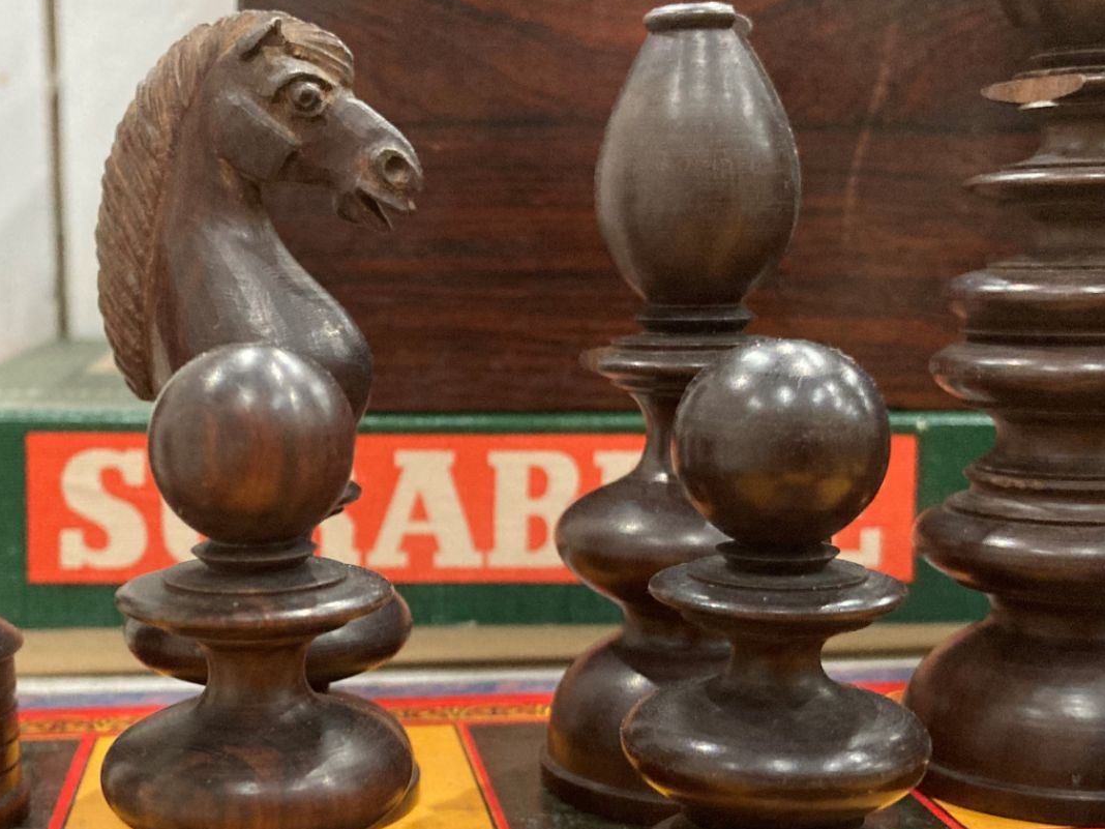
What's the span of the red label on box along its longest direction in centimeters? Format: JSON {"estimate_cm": 12.2}
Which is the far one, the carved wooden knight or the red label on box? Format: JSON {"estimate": "red label on box"}
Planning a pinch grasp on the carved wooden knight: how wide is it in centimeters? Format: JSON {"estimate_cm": 3.3}
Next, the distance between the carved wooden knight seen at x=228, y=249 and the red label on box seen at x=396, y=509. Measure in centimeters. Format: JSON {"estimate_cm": 8.5}
